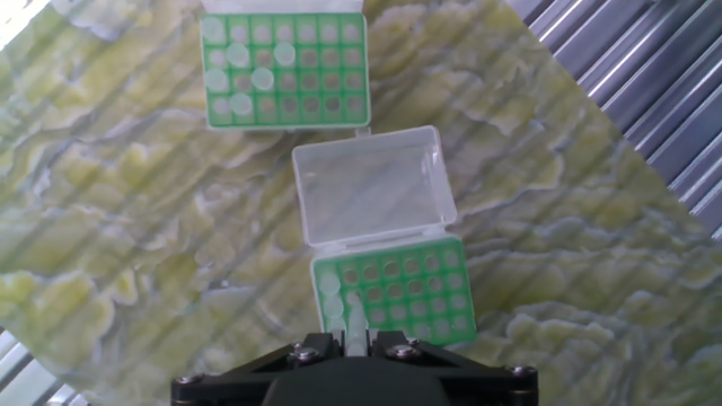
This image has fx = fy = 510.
<question>Where along the depth axis is the spot at [140, 280], counting from the camera?</question>
<answer>52.3 cm</answer>
<question>What's the distance to the spot at [623, 133] from the camera position?</question>
<answer>55.6 cm</answer>
<question>How far off is the spot at [633, 77] from whoever took this picture?</question>
<answer>55.4 cm</answer>
